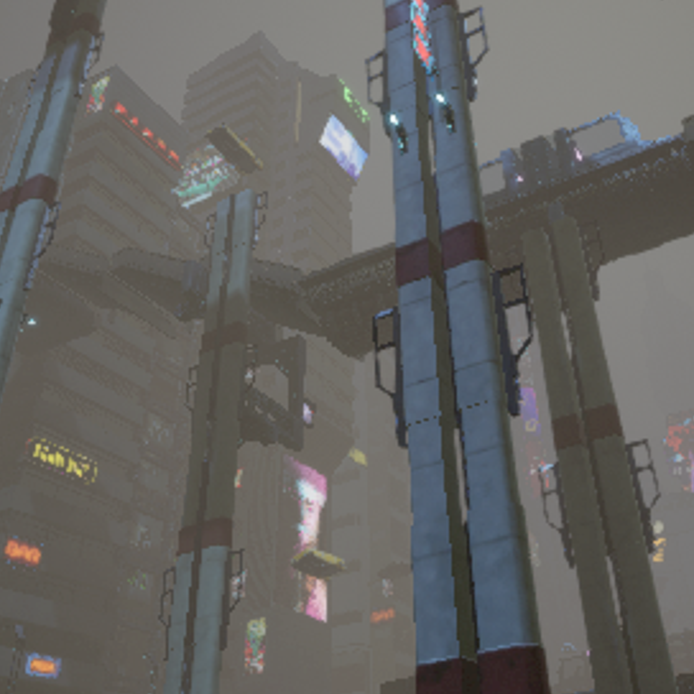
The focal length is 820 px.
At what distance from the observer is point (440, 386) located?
1648 cm

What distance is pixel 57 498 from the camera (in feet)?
183

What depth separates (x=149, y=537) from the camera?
6544cm

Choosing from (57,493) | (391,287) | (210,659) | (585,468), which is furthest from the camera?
(57,493)

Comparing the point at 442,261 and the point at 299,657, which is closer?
the point at 442,261

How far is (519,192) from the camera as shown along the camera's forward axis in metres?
33.7

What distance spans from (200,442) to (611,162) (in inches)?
806

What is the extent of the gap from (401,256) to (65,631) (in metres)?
43.3

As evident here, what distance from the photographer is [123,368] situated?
63591 mm

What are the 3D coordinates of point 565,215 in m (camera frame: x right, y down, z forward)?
(8.89, -5.32, 31.63)

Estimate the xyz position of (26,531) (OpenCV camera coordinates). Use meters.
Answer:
(-18.65, 10.92, 53.22)

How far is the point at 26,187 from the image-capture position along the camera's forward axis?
2969 centimetres

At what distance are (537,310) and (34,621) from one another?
123 feet

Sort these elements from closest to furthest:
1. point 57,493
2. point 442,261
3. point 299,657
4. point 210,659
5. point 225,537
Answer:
point 442,261 < point 210,659 < point 225,537 < point 57,493 < point 299,657

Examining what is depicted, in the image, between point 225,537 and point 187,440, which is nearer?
point 225,537

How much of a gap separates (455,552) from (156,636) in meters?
50.5

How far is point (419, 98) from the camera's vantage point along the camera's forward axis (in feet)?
69.6

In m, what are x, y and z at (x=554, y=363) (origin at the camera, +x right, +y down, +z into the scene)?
(7.24, 0.53, 27.23)

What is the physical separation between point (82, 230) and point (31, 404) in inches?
580

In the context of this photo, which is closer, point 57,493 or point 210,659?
point 210,659

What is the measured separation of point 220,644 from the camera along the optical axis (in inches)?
1197

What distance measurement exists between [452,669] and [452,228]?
30.1ft

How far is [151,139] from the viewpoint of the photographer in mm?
73105
